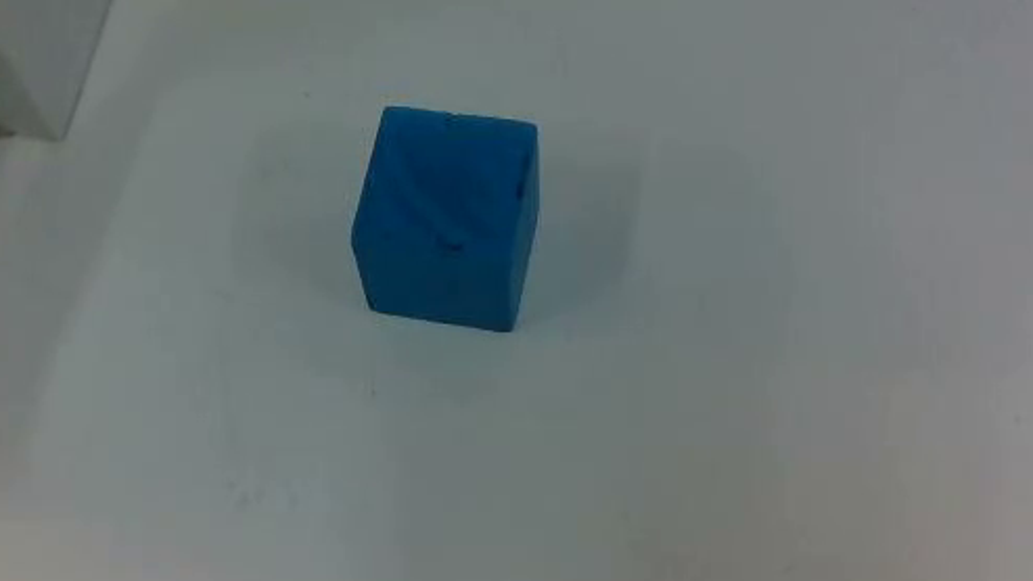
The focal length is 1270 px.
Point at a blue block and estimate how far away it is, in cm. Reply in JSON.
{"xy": [448, 203], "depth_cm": 37.9}
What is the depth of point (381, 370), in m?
0.419
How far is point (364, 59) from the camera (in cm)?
47.1
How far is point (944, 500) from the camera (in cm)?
38.5
